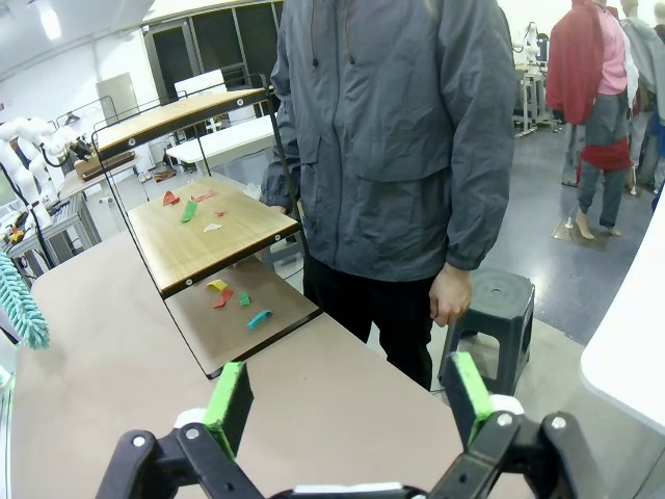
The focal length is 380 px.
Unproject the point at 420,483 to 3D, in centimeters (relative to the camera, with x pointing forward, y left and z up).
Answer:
(32.8, -8.9, -22.8)

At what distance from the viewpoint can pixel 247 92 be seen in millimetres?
414

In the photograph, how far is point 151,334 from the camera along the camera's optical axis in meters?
0.612

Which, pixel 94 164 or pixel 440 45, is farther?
pixel 94 164

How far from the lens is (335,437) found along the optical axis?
0.398 m

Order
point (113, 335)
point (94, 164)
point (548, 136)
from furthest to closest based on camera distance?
point (548, 136), point (94, 164), point (113, 335)

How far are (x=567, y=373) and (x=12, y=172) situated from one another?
9.717 ft

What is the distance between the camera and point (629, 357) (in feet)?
1.227

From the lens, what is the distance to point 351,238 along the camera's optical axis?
649 mm

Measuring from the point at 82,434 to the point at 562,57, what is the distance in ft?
7.596

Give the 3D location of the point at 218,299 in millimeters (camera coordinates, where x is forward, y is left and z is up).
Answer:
(671, 211, -74)

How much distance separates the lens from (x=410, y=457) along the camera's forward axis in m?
0.356

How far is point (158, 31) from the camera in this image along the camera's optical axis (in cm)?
504.5

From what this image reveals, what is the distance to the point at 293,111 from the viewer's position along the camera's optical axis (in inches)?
26.66

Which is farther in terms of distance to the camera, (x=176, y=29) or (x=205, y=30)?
(x=205, y=30)

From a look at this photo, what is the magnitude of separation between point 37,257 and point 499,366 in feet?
9.535

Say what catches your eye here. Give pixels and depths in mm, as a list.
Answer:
- dark stool (488,301): 1154 mm
- shelf (198,222): 571 mm

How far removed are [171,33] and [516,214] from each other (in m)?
6.130
